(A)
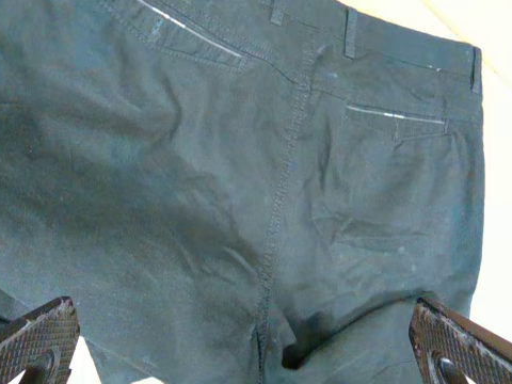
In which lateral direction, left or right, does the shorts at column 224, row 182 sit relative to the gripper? left
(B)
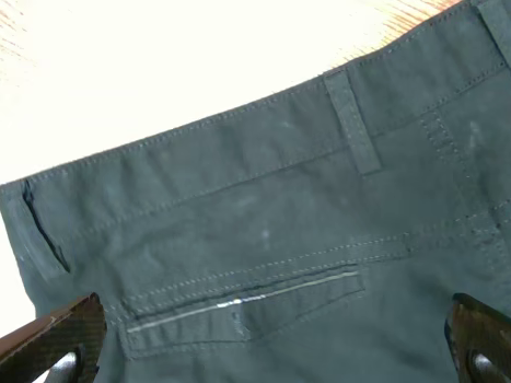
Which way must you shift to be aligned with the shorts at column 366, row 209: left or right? right
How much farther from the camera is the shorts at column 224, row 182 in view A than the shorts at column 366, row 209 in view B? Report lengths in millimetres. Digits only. 103
